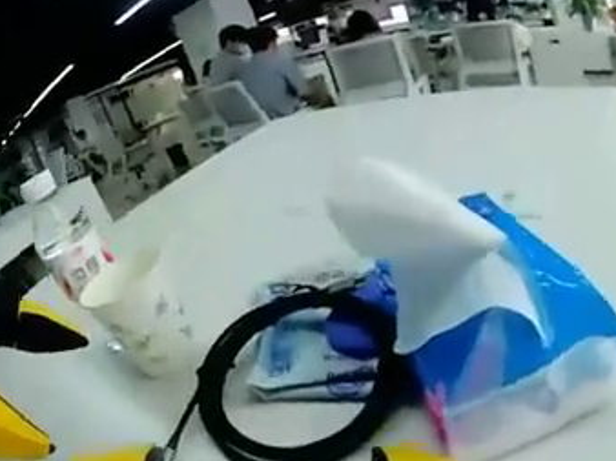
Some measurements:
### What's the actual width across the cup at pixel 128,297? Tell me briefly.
Width-wise, the cup at pixel 128,297 comes in at 0.056 m.

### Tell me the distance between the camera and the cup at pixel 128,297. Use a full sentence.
In camera coordinates, the cup at pixel 128,297 has a depth of 0.252 m.

